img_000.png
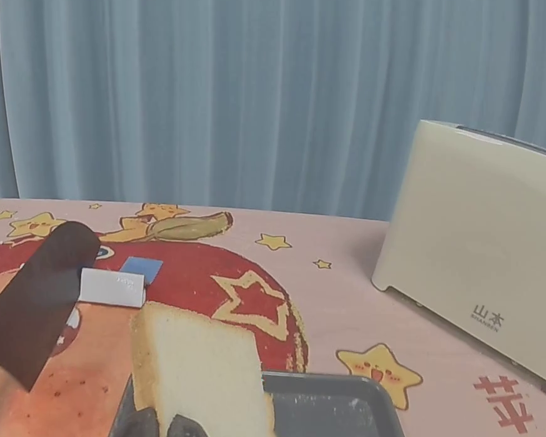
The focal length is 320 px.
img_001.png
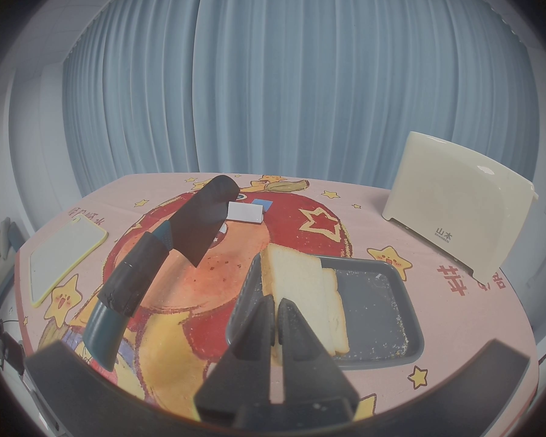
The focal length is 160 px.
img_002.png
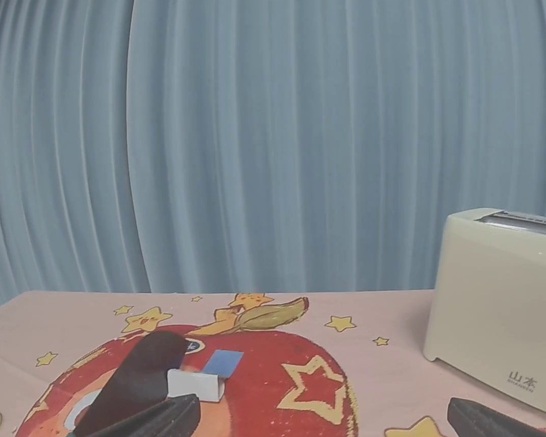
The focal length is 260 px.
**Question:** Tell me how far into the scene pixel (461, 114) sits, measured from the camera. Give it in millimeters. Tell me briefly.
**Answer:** 752 mm from the camera.

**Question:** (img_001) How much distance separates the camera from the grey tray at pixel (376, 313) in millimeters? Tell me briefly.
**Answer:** 110 mm.

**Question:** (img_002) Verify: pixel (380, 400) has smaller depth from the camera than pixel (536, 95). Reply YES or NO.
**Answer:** YES

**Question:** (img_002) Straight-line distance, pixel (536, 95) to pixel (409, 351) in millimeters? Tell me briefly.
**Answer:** Looks like 1090 mm.

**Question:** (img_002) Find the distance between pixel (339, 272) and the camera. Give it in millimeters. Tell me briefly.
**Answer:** I'd estimate 912 mm.

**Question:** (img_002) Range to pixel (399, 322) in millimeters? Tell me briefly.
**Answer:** It's about 309 mm away.

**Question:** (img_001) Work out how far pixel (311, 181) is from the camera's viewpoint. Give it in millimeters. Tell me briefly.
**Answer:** 409 mm or so.

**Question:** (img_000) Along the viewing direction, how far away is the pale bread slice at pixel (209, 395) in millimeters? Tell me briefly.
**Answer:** About 93 mm from the camera.

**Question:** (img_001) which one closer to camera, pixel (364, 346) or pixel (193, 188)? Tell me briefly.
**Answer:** Going with pixel (364, 346).

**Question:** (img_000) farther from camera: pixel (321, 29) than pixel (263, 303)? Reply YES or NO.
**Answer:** YES

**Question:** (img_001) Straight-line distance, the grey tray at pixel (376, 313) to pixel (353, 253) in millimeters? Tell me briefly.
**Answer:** 82 mm or so.

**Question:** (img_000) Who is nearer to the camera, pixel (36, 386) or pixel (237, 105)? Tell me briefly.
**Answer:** Looks like pixel (36, 386).

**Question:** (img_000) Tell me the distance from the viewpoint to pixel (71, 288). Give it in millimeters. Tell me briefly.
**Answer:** Maybe 210 mm.

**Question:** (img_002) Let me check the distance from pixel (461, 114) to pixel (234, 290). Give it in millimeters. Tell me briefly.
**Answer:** ~1072 mm

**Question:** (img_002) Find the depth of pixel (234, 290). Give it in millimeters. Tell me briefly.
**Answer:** Estimated at 1060 mm.

